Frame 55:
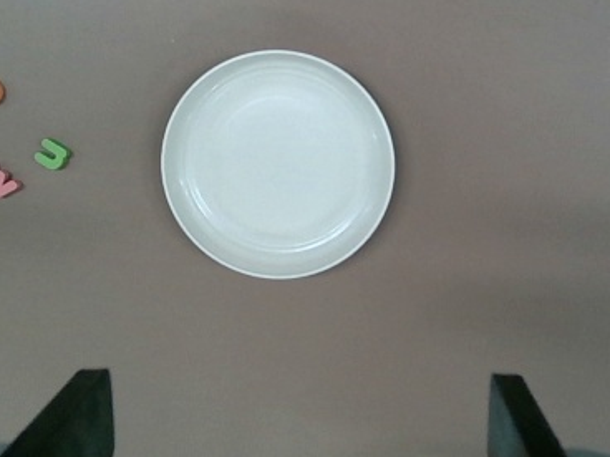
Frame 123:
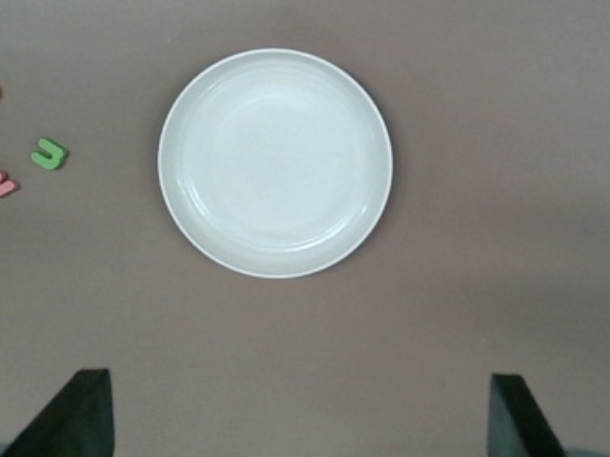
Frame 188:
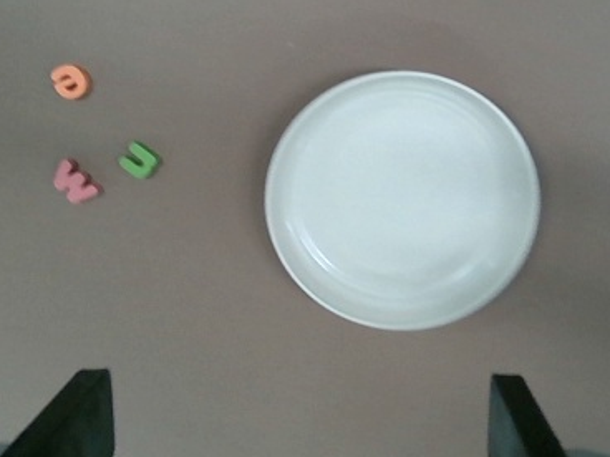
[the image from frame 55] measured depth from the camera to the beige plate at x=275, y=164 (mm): 566
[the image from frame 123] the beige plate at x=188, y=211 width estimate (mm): 200
